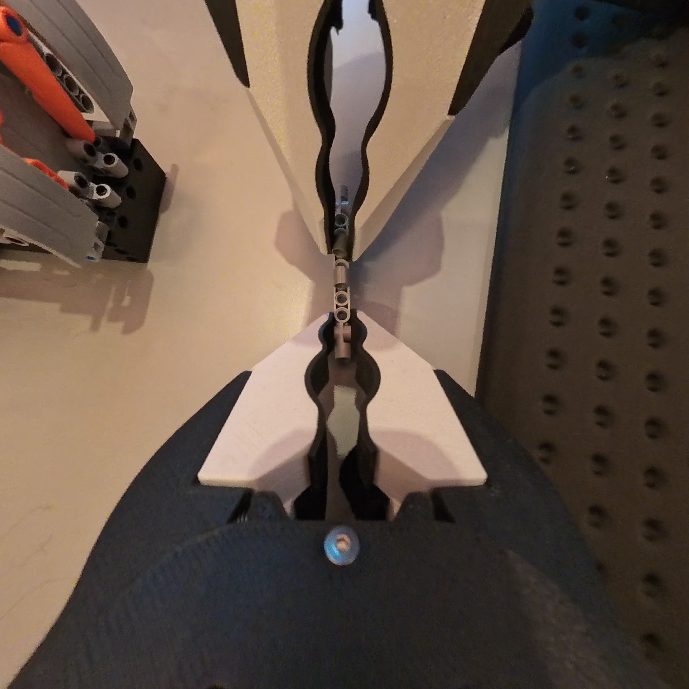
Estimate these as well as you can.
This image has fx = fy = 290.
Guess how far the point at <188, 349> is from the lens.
15.3 centimeters
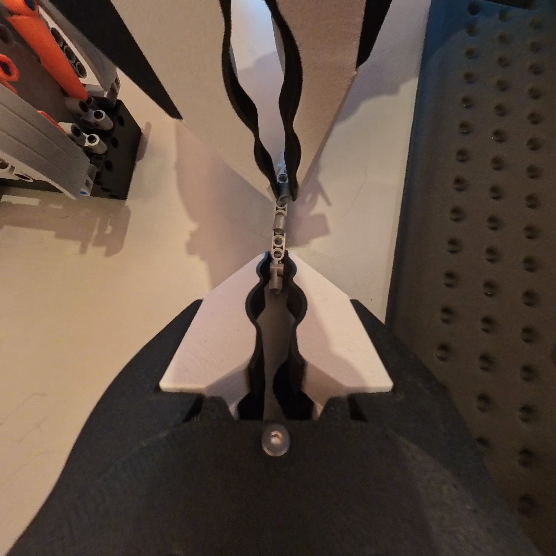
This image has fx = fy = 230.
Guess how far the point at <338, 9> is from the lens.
6.1 centimeters
